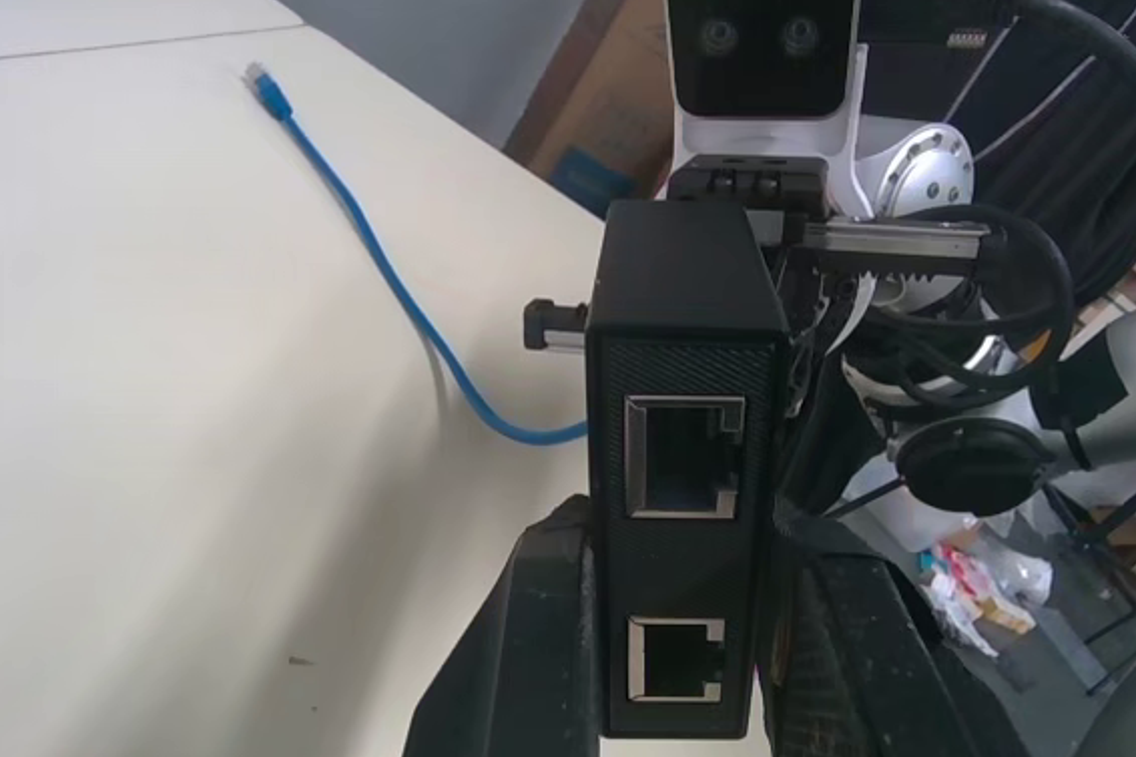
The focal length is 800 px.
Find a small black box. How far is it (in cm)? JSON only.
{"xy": [687, 334], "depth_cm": 7.9}
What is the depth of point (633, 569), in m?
0.088
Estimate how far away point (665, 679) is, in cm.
9.4
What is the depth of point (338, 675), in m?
0.228
